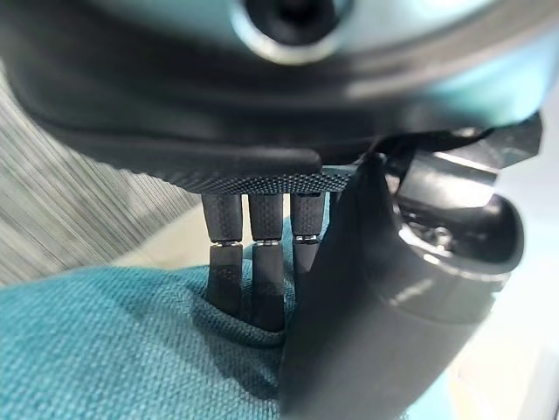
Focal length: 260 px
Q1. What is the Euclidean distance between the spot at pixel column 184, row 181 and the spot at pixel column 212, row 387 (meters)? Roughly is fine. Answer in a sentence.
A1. The Euclidean distance from the spot at pixel column 184, row 181 to the spot at pixel column 212, row 387 measures 0.07 m.

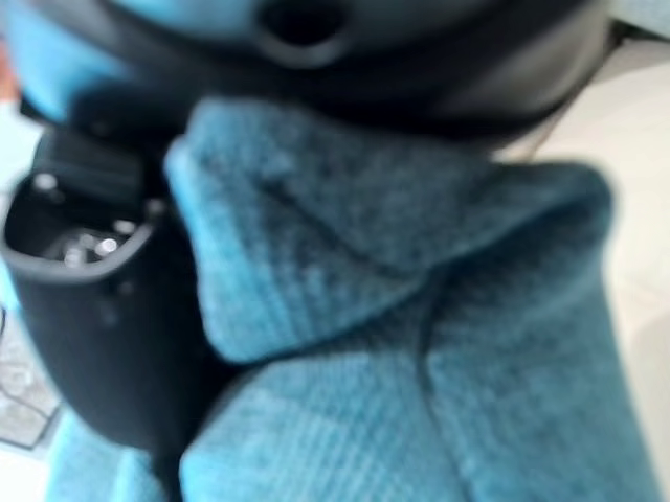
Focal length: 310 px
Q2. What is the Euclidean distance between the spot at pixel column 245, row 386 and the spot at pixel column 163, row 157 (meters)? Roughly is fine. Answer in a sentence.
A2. The Euclidean distance from the spot at pixel column 245, row 386 to the spot at pixel column 163, row 157 measures 0.05 m.

